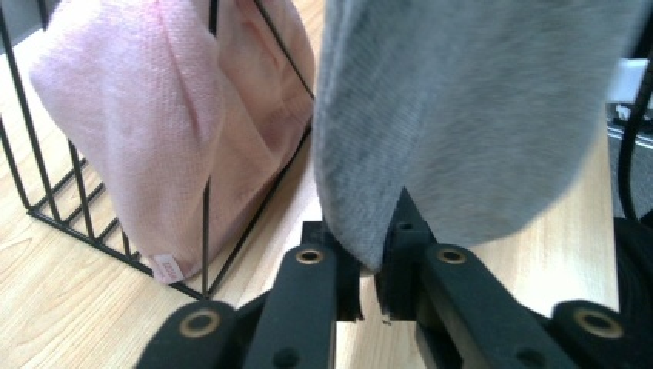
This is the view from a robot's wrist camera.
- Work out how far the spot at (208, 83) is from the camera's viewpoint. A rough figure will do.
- 0.12 meters
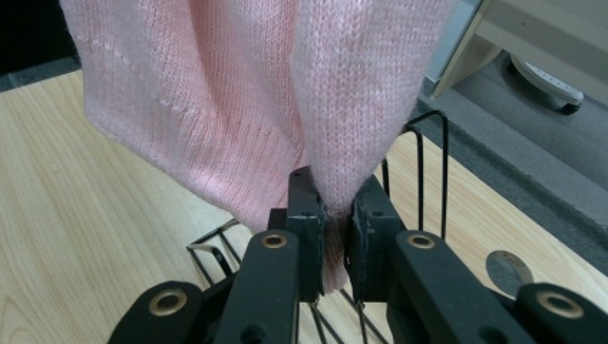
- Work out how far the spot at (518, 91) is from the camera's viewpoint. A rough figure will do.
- 1.51 meters
